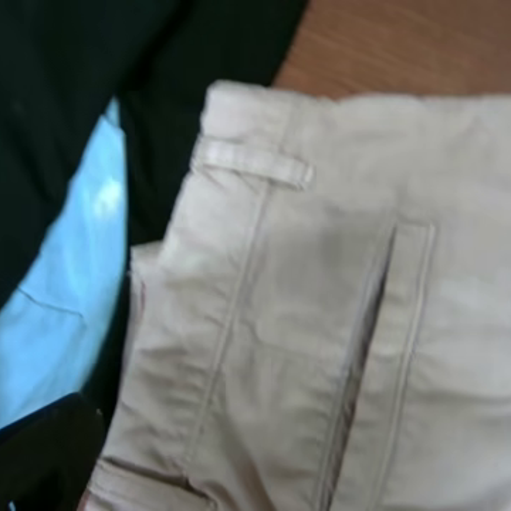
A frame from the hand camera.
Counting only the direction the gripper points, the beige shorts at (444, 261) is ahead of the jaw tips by 12.9 cm.
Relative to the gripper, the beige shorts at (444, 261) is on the right.
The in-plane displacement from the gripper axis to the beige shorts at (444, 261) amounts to 6.2 cm to the right and 2.8 cm down.
